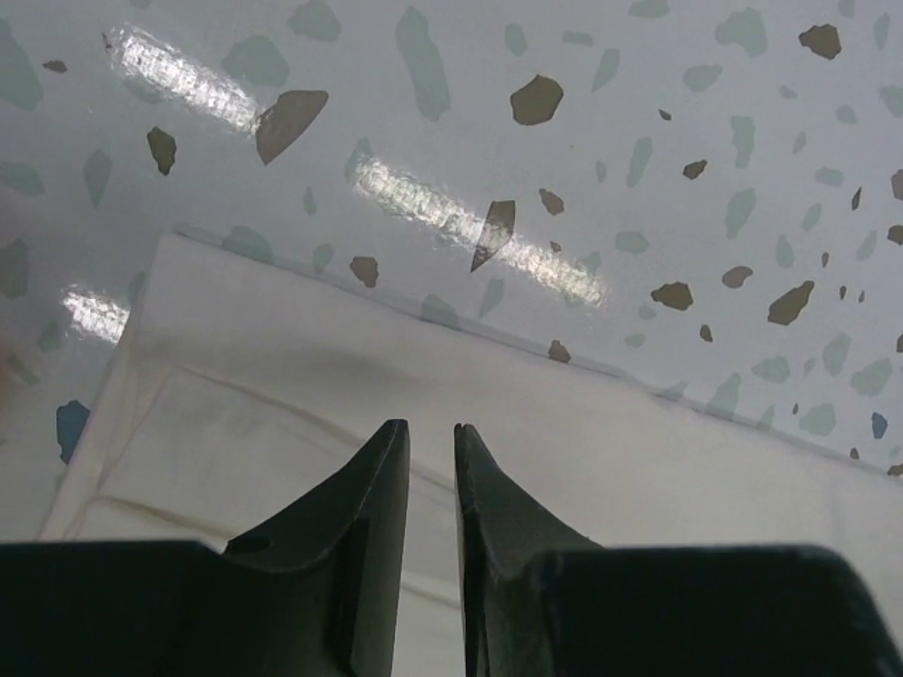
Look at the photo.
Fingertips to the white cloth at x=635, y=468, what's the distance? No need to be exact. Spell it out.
twelve centimetres
